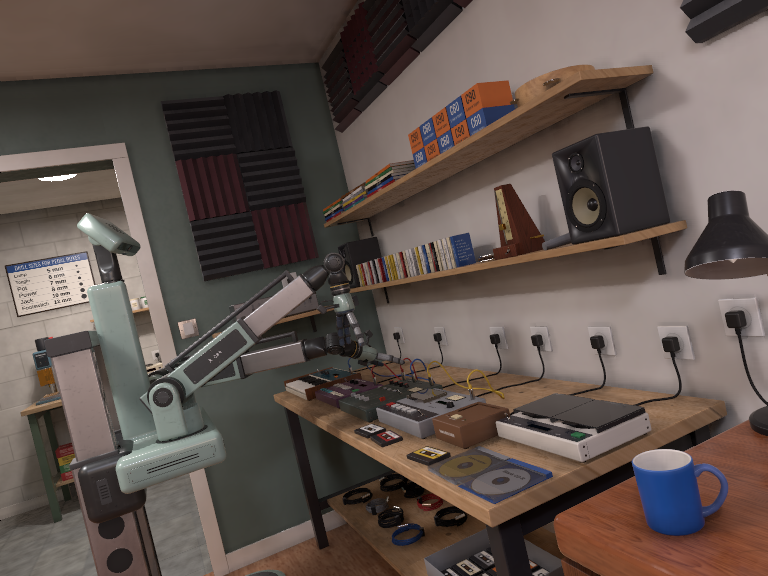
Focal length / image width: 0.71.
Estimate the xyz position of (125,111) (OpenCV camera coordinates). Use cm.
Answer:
(-123.3, -84.2, 262.4)

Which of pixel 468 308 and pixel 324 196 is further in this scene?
pixel 324 196

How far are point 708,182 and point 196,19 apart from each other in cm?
205.9

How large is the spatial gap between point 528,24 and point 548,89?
0.43 m

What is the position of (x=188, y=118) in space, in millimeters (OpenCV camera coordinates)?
(-964, -836, 2714)

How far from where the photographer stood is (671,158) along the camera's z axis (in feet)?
4.12

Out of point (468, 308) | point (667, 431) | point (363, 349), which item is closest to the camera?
point (667, 431)

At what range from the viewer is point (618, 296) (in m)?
1.49

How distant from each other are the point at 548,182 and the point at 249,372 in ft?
3.74

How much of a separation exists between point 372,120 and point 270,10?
2.079 feet

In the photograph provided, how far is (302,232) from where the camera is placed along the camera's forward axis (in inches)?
113.89

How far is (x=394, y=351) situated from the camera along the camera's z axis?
296.0cm

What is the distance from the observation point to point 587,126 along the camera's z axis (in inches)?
57.17

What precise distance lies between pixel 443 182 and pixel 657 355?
1051mm

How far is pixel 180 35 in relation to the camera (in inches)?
94.48

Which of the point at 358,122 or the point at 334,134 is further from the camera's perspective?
the point at 334,134

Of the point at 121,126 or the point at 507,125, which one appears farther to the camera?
the point at 121,126

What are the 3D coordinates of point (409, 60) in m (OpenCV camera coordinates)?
(0.100, -0.890, 2.154)

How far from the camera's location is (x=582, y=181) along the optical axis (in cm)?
126.2

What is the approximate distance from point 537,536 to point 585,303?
887 mm

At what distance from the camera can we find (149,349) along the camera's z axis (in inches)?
195.90

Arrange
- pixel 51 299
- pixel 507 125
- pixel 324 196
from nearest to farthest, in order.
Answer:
pixel 507 125 → pixel 324 196 → pixel 51 299

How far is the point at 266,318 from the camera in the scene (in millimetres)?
1624
